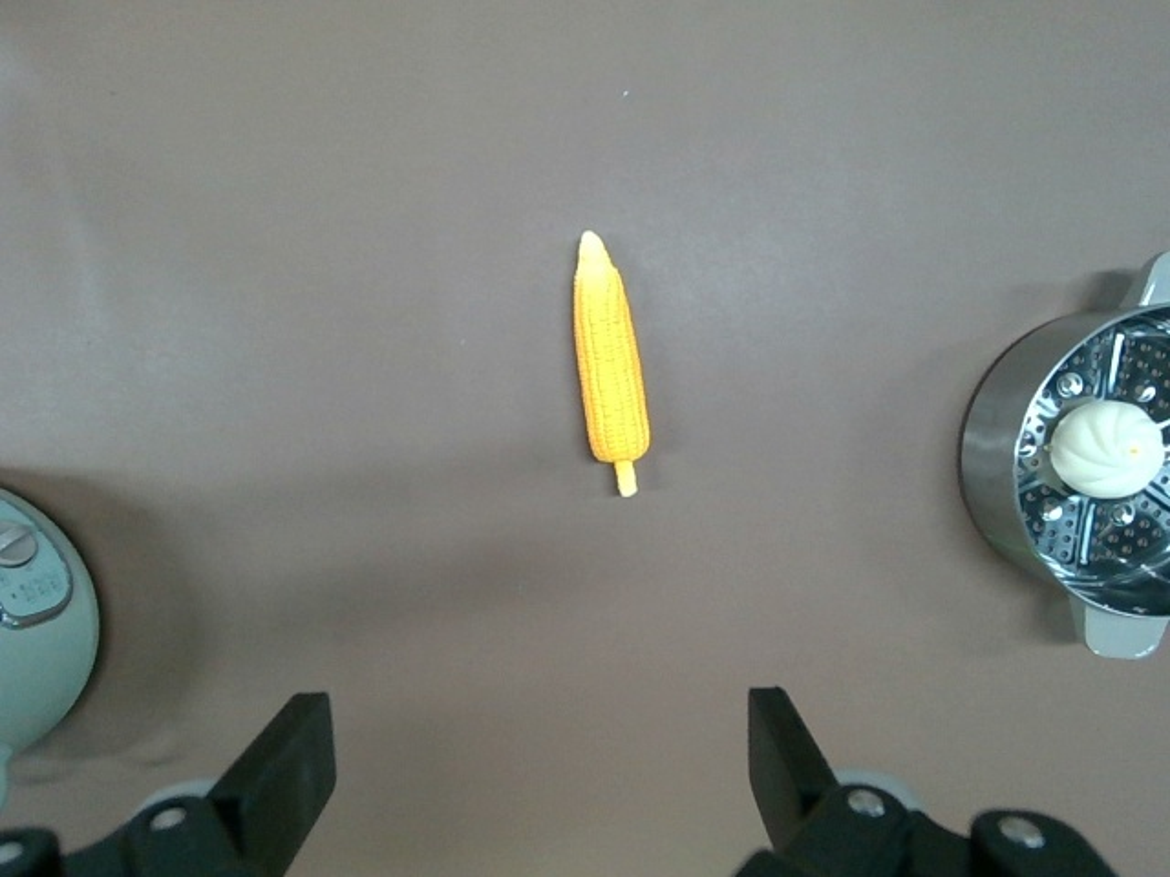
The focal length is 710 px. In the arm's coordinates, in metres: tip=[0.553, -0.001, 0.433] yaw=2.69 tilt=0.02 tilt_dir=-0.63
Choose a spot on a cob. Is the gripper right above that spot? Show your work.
Cob: at (607, 360)
Spot straight below the gripper: (583, 455)
Gap right in the image ≈ 0.020 m
Gap up in the image ≈ 0.078 m
Image right, in the arm's axes = (cos(yaw), sin(yaw)) = (cos(2.69), sin(2.69)) = (-0.900, 0.436)
Image up, in the arm's axes = (-sin(yaw), cos(yaw)) = (-0.436, -0.900)
Move = gap right × image right + gap up × image up = 0.020 × (-0.900, 0.436) + 0.078 × (-0.436, -0.900) = (-0.052, -0.061) m
Goal = tip + move = (0.553, -0.001) + (-0.052, -0.061) = (0.501, -0.062) m
Length of the move = √((-0.052)² + (-0.061)²) = 0.080 m
Lined up (within 0.02 m)? 0.080 ≥ 0.02, so no
